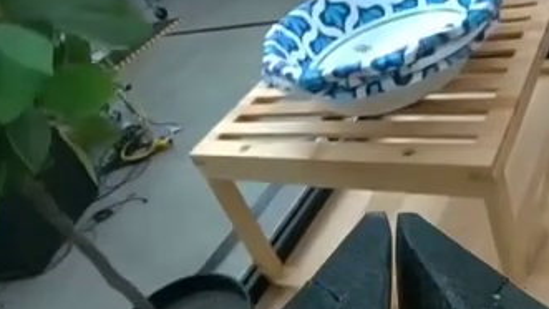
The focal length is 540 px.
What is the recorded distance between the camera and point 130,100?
11.845ft

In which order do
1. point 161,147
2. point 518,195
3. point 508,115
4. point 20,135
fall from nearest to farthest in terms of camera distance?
1. point 20,135
2. point 508,115
3. point 518,195
4. point 161,147

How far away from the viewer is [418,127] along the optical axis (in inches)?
13.90

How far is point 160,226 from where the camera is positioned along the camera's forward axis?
7.856 ft

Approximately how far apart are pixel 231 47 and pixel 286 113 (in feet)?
11.679

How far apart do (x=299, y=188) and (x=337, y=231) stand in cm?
7.5

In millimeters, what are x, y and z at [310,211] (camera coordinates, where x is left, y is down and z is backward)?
(-41, 63, -593)

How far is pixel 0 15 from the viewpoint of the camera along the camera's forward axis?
0.198 meters

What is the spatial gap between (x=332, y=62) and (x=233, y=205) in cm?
15.3

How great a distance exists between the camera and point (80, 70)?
247 millimetres

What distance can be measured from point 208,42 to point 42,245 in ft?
7.180

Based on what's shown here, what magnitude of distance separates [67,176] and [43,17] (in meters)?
2.656

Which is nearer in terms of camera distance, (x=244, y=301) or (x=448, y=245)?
(x=448, y=245)

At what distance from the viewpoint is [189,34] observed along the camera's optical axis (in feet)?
15.000

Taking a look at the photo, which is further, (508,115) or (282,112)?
(282,112)

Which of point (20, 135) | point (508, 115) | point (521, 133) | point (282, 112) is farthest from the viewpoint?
point (521, 133)

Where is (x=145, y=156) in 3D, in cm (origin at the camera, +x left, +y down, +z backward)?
(68.5, 1.1, -301.0)

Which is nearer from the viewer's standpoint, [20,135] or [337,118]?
[20,135]

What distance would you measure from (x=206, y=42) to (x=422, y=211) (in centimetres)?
387.2

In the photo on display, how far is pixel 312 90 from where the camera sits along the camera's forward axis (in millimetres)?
351

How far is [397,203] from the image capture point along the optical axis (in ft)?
1.828

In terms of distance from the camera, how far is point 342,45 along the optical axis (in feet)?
1.493

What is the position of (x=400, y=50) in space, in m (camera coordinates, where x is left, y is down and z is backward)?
(-0.077, -0.063, -0.320)
